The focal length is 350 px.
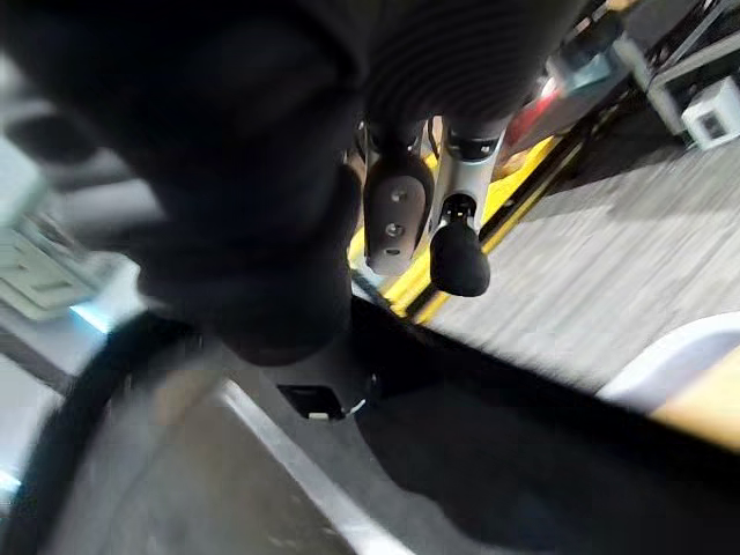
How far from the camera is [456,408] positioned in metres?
0.120

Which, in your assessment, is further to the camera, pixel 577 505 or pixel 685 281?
pixel 685 281

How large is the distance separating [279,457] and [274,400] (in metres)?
0.019

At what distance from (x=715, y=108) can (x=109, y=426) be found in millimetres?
1550

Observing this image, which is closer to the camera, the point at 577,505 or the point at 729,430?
the point at 577,505

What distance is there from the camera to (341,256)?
8.0cm

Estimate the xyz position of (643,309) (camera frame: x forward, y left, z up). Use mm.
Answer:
(866, -701, -42)

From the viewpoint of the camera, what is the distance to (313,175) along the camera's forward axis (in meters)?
0.062

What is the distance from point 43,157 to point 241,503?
0.361ft

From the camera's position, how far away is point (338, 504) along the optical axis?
0.389 ft

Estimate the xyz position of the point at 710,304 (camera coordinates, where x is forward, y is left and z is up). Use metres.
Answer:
(0.744, -0.753, -0.026)

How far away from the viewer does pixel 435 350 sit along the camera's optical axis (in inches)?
4.46

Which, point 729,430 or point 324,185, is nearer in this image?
point 324,185

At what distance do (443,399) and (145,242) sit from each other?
0.100 metres

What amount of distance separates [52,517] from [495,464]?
173mm

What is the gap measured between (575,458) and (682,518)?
0.084 feet

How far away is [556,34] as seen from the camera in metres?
0.067

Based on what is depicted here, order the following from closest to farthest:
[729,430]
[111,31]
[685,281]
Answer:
[111,31] → [729,430] → [685,281]

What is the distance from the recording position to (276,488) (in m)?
0.118

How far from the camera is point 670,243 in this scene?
94.6 cm

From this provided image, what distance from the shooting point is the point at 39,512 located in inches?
5.48

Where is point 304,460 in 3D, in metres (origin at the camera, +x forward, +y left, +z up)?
(0.122, 0.020, -0.059)

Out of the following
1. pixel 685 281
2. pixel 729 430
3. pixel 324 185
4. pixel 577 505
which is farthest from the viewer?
pixel 685 281
